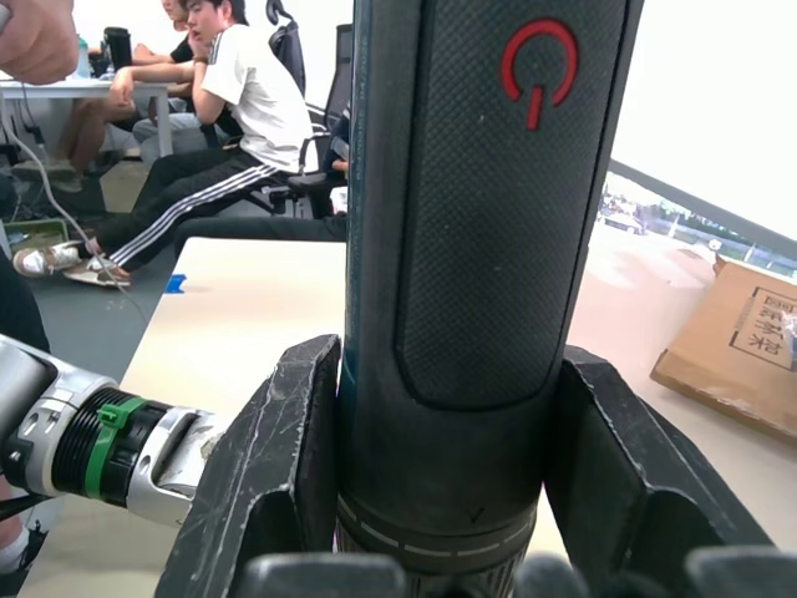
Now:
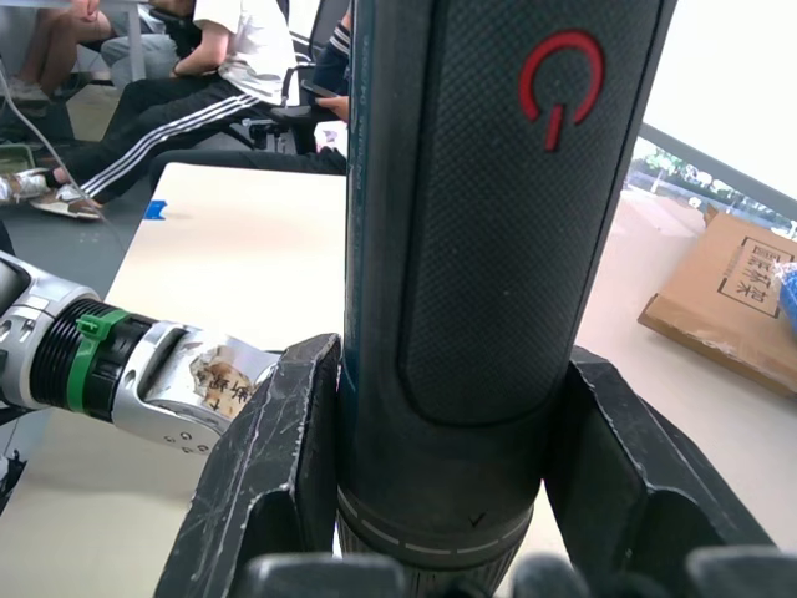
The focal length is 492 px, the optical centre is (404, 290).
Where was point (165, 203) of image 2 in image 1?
[184, 277]
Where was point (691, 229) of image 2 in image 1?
[701, 281]
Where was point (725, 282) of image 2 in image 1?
[737, 335]
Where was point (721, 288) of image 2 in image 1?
[733, 341]
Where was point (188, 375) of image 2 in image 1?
[199, 458]
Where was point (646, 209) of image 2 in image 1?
[656, 263]
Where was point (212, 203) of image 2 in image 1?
[229, 275]
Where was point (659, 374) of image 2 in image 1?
hidden
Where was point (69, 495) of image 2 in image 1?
[84, 573]
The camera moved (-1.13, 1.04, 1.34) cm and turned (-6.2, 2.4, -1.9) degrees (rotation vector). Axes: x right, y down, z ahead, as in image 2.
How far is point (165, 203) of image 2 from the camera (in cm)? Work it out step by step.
In image 1: (184, 277)
Lens distortion: small
With the camera's turn undone = (184, 277) rotated by (6.2, -2.4, 1.9) degrees = (158, 215)
Shift in y = 215 - 203 = 12 px
Pixels from centre = 215 - 290 = -75 px
Depth = (focal length * move down - pixels from centre * move ahead) / shift = (492 * 1.04 - (-75) * 1.34) / 12 = (511.68 - (-100.5)) / 12 = 612.18 / 12 = 51.0 cm
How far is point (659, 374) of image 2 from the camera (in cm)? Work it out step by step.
In image 1: hidden, so can't triangulate
Depth by eye ≈ 42.4 cm
